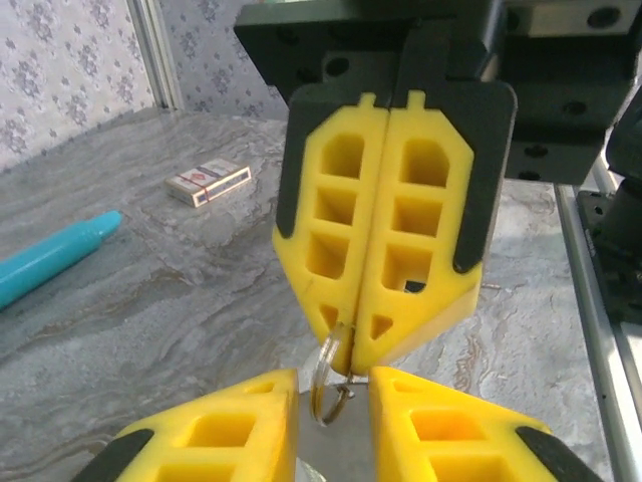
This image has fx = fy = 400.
[request] Is the teal pen still farther away than 4 inches along the line the tool tip is pointing? (Y/N)
[reply] Y
[request] Is the small box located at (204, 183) still farther away than 20 inches along the line the tool tip is pointing? (Y/N)
[reply] N
[request] How far should the hand move laterally to line up with the small box, in inches?
[reply] left 5.9
